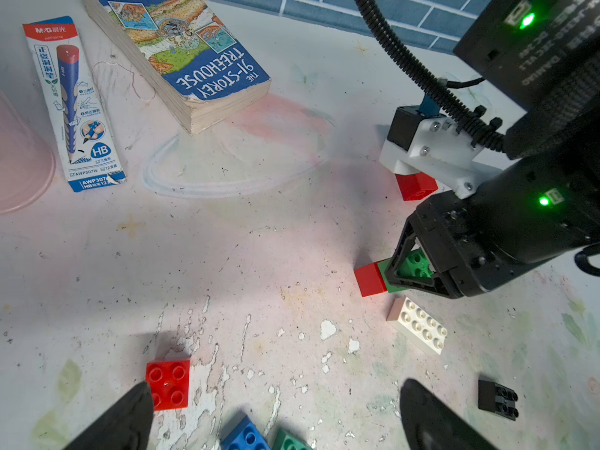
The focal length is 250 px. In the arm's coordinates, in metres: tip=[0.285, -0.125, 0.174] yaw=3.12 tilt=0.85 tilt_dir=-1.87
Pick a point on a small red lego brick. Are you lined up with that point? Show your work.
Small red lego brick: pixel (370, 280)
Going straight down, the gripper lands at: (224, 355)
Gap right in the image ≈ 0.154 m
Gap up in the image ≈ 0.071 m
Image right, in the arm's axes = (cos(yaw), sin(yaw)) = (cos(3.12), sin(3.12)) = (-1.000, 0.022)
Image up, in the arm's axes = (-sin(yaw), cos(yaw)) = (-0.022, -1.000)
Move = gap right * image right + gap up * image up = 0.154 * (-1.000, 0.022) + 0.071 * (-0.022, -1.000) = (-0.156, -0.068) m
Goal = tip + move = (0.285, -0.125) + (-0.156, -0.068) = (0.129, -0.193) m
Distance to move = sqrt((-0.156)^2 + (-0.068)^2) = 0.170 m
Lined up (within 0.02 m)? 0.170 >= 0.02, so no
